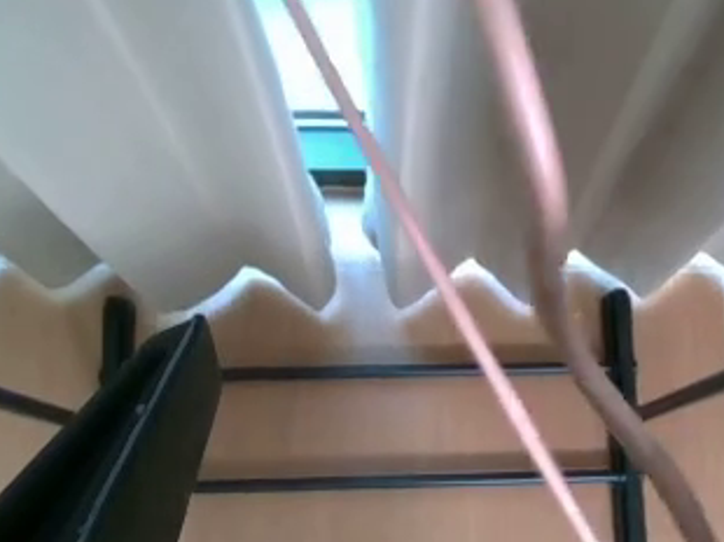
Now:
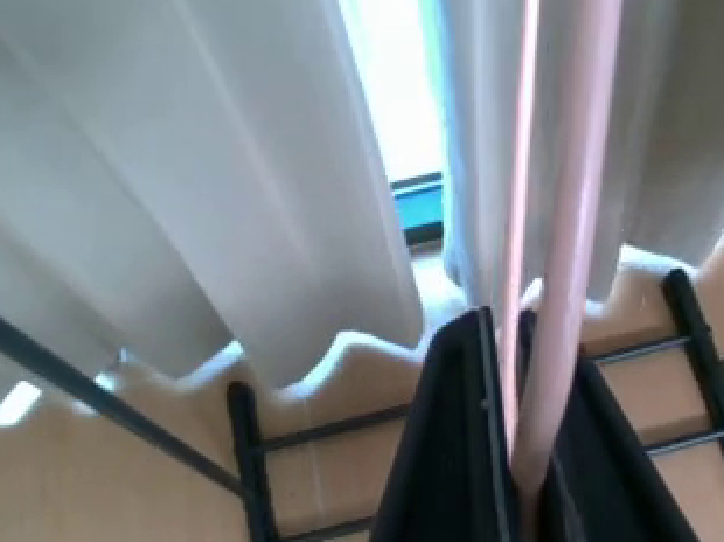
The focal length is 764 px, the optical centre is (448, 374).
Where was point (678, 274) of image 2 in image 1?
[620, 297]
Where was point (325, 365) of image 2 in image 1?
[223, 297]
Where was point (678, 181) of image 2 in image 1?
[644, 214]
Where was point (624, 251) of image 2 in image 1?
[572, 256]
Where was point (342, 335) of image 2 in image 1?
[244, 269]
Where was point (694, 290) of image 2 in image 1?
[632, 319]
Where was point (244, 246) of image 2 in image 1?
[129, 178]
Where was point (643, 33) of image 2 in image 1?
[641, 70]
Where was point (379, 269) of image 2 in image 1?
[290, 231]
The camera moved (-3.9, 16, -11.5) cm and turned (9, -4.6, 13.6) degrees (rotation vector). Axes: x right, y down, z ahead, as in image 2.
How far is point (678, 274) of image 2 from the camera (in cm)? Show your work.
In image 1: (620, 297)
Lens distortion: small
Corrected for the turn = (620, 297) rotated by (-9, 4.6, -13.6) degrees = (675, 370)
Disparity in y = 370 − 274 = 96 px
Pixels from centre = 370 − 374 = -4 px
Depth = (focal length × move down − pixels from centre × move ahead) ÷ disparity = (764 × 16 − (-4) × (-11.5)) ÷ 96 = (12224 − 46) ÷ 96 = 12178 ÷ 96 = 126.9 cm
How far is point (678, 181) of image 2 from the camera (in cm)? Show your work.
In image 1: (644, 214)
Lens distortion: small
Corrected for the turn = (644, 214) rotated by (-9, 4.6, -13.6) degrees = (675, 285)
Disparity in y = 285 − 181 = 104 px
Pixels from centre = 285 − 374 = -89 px
Depth = (focal length × move down − pixels from centre × move ahead) ÷ disparity = (764 × 16 − (-89) × (-11.5)) ÷ 104 = (12224 − 1023.5) ÷ 104 = 11200.5 ÷ 104 = 107.7 cm
